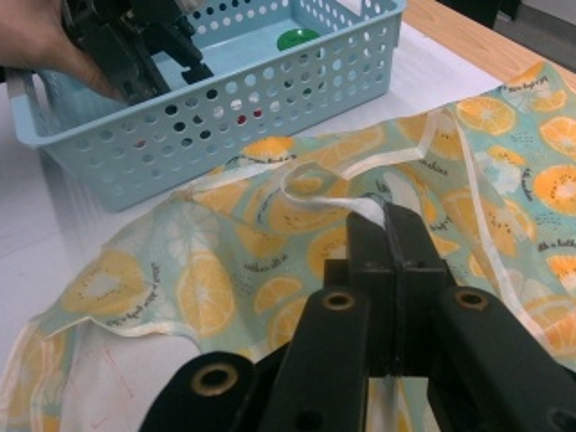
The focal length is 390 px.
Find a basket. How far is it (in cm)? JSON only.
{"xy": [132, 148], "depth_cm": 26.7}
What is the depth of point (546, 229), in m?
0.271
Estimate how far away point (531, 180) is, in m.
0.295
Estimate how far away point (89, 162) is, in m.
0.258
